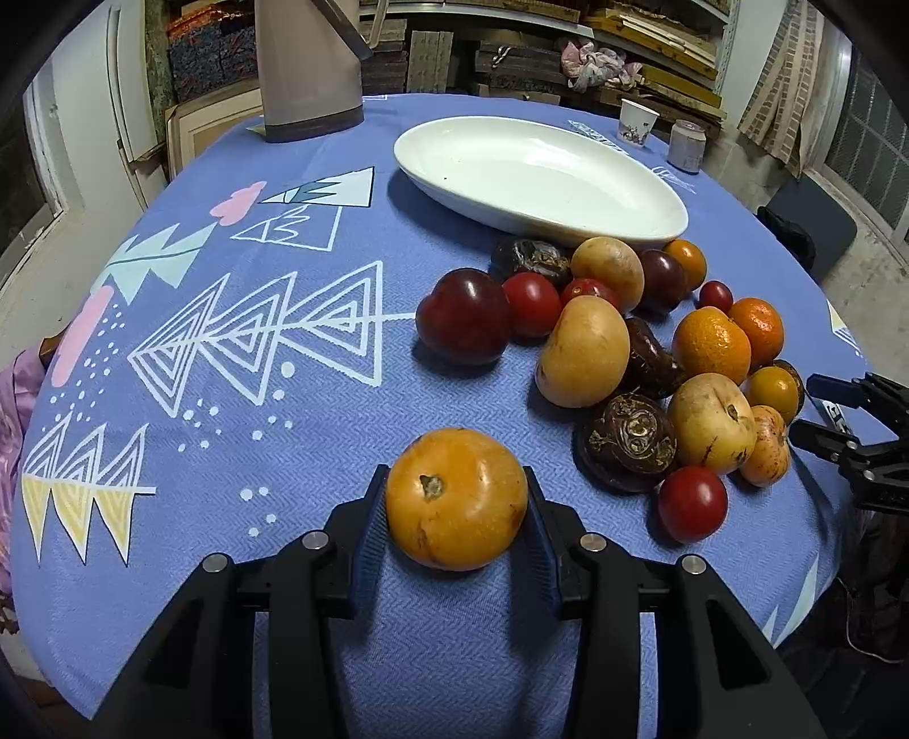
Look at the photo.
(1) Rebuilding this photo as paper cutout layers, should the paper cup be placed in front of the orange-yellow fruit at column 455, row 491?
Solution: No.
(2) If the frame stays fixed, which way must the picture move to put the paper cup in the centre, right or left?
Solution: Left.
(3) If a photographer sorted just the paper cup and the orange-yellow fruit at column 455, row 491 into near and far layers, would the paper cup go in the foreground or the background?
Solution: The background.
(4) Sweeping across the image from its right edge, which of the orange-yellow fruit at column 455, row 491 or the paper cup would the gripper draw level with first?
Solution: The paper cup.
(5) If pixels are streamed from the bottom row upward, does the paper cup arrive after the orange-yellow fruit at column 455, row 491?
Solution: Yes.
